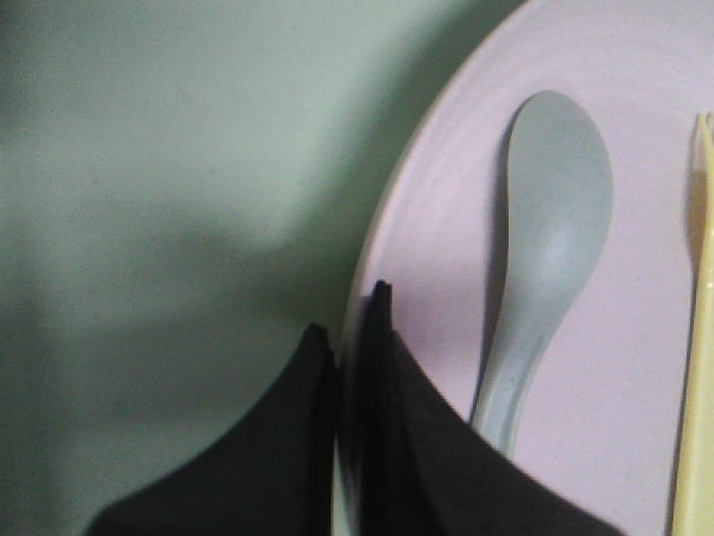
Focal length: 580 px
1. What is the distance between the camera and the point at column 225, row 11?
Roughly 12.8 cm.
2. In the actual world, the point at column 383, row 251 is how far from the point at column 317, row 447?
Roughly 6.4 cm.
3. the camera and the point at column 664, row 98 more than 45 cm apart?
No.
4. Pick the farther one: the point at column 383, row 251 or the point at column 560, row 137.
The point at column 560, row 137.
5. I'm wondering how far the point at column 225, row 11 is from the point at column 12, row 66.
Roughly 4.4 cm.
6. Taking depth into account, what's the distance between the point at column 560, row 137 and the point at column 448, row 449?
Roughly 11.3 cm.
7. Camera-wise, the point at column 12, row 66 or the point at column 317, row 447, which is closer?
The point at column 317, row 447.
